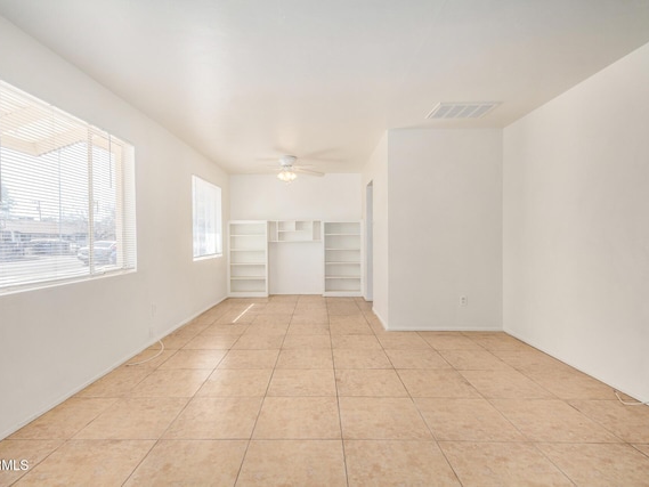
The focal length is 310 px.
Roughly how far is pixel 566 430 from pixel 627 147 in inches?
87.6

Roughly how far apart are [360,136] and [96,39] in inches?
122

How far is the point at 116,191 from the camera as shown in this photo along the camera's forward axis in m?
3.10

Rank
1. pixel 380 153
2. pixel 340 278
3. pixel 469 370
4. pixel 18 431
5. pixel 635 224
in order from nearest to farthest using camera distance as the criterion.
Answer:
pixel 18 431 < pixel 635 224 < pixel 469 370 < pixel 380 153 < pixel 340 278

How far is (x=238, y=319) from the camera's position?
15.8 feet

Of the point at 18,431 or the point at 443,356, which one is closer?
the point at 18,431

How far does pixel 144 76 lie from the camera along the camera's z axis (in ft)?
8.61

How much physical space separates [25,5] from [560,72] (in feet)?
13.1

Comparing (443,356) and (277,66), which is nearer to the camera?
(277,66)

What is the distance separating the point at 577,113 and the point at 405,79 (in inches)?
68.0

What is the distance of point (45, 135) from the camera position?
7.31 ft

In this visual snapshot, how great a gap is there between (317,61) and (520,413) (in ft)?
10.1

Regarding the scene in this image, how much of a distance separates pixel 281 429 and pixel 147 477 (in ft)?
2.58

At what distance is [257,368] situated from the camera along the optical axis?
2986 millimetres

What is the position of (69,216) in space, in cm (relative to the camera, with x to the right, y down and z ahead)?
(-211, -23, 245)

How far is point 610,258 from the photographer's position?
2720mm

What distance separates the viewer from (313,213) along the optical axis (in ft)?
22.7

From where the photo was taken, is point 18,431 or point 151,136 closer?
point 18,431

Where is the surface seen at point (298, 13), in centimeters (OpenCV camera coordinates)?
(-17, -144, 192)

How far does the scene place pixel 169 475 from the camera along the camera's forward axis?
163 centimetres

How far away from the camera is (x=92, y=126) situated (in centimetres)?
270

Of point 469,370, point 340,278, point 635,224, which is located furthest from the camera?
point 340,278

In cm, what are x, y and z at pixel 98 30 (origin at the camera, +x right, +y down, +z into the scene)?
(-153, -144, 202)
